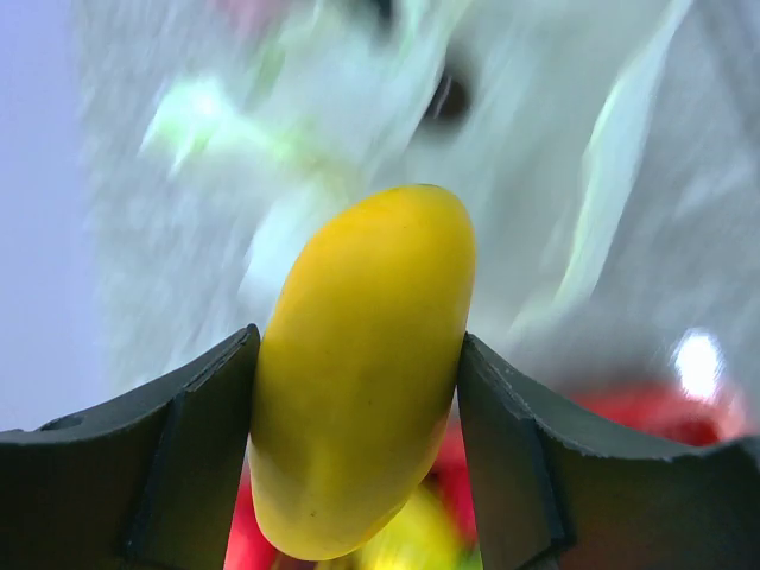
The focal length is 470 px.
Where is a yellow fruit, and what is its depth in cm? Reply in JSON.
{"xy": [362, 341], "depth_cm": 11.3}
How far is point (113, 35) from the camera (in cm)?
61.0
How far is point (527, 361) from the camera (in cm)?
39.9
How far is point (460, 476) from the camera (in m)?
0.343
